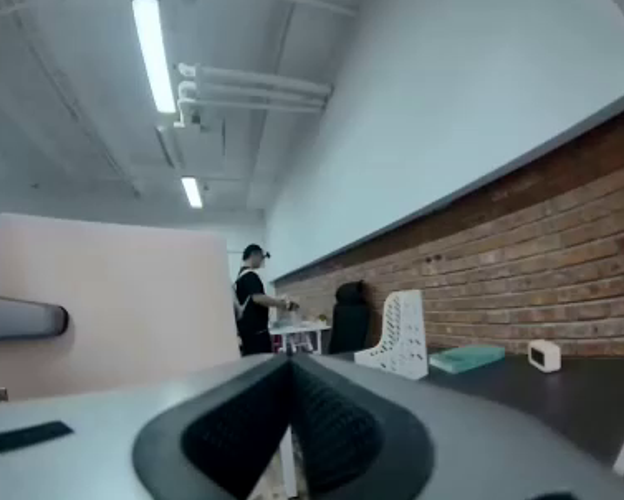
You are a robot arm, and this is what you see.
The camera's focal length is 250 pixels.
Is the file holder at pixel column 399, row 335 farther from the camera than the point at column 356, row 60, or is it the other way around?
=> point at column 356, row 60
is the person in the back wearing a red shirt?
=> No, the person's shirt is black.
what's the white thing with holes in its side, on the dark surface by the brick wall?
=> It's a file holder.
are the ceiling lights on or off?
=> The ceiling lights are on.
